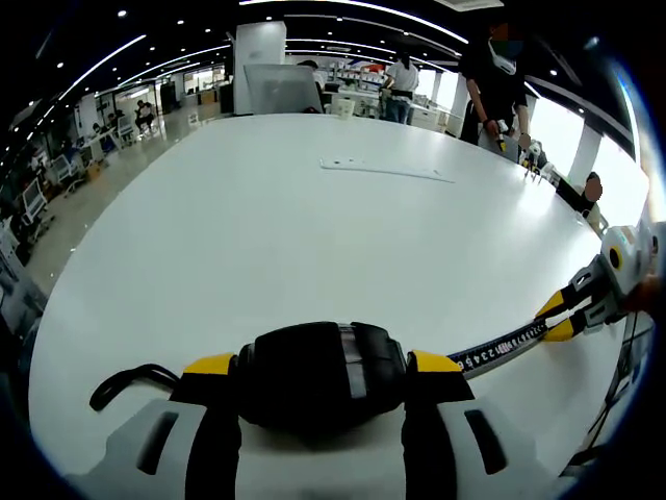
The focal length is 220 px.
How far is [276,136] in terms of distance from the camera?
1.693 ft

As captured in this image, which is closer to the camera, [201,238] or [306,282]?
[306,282]

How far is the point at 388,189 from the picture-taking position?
347 millimetres

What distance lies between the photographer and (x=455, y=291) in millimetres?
207

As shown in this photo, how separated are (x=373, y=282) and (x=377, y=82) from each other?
576.5 cm

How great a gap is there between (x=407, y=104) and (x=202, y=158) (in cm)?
274.8

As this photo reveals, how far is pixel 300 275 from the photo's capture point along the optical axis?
0.680 ft

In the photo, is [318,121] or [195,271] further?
[318,121]

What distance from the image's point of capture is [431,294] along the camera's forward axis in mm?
202

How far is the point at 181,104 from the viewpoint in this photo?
137.04 inches

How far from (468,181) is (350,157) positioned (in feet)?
1.000

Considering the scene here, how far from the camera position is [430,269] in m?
0.227

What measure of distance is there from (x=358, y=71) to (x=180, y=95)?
447.6 centimetres

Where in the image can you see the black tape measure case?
(321,371)

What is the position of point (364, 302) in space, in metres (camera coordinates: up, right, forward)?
(-0.044, 0.032, 0.192)

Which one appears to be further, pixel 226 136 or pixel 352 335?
pixel 226 136

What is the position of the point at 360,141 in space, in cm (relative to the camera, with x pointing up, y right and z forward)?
(30.5, 8.7, 53.6)

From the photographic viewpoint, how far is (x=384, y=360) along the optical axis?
0.258 feet
